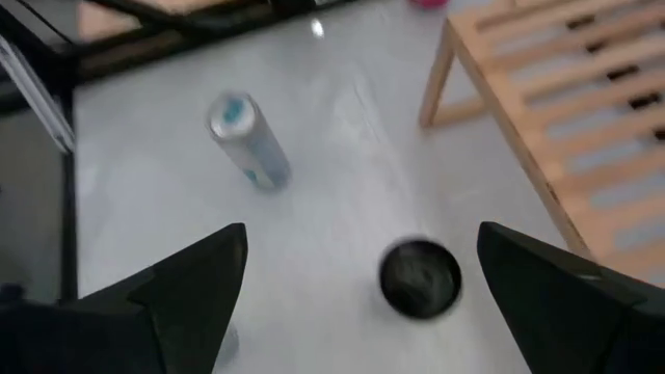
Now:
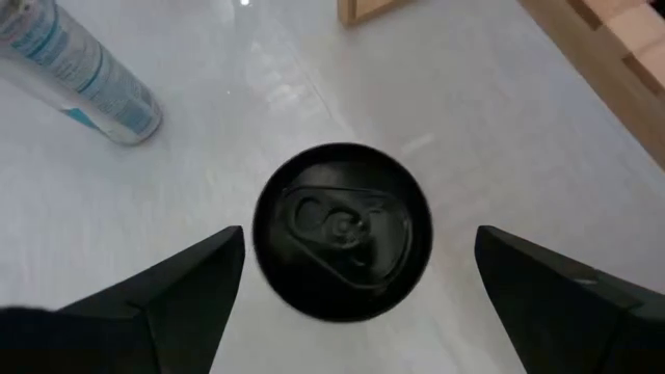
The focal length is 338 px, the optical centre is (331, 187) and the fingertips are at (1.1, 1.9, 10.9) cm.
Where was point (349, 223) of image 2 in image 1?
[423, 277]
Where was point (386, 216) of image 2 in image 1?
[441, 276]
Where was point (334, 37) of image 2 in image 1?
[413, 134]
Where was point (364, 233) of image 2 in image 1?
[430, 283]
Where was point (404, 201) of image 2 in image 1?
[450, 270]
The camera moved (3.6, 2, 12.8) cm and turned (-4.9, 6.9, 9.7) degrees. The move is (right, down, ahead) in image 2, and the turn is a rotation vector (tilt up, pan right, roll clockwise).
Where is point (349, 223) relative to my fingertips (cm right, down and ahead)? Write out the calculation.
Same point in image 1: (423, 277)
Lens distortion: small
Without the rotation = (423, 277) rotated by (4.9, -6.9, -9.7) degrees = (390, 232)
Parallax in x = 390 - 349 = 41 px
Pixels from centre = 390 - 331 = 59 px
Depth = (focal length * move right - pixels from centre * move ahead) / parallax = (338 * 3.6 - 59 * 12.8) / 41 = (1216.8 - 755.2) / 41 = 461.6 / 41 = 11.3 cm
Right of the camera = (x - centre x) * depth / focal length = (349 - 331) * 11.3 / 338 = 0.6 cm
Down from the camera = (y - centre y) * depth / focal length = (223 - 187) * 11.3 / 338 = 1.2 cm
Offset = (right, down, depth) - fingertips = (0.6, 1.2, 11.3) - (1.1, 1.9, 10.9) = (-0.5, -0.7, 0.4) cm
Between the fingers? maybe
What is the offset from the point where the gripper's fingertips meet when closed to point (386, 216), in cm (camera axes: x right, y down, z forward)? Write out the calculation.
Same point in image 1: (441, 276)
Lens distortion: small, but the parallax is too slight for a reliable depth
Estimated depth: about 10.4 cm
Right of the camera = (x - centre x) * depth / focal length = (386 - 331) * 10.4 / 338 = 1.7 cm
Down from the camera = (y - centre y) * depth / focal length = (216 - 187) * 10.4 / 338 = 0.9 cm
Offset = (right, down, depth) - fingertips = (1.7, 0.9, 10.4) - (1.1, 1.9, 10.9) = (0.6, -1.0, -0.5) cm
Between the fingers? maybe
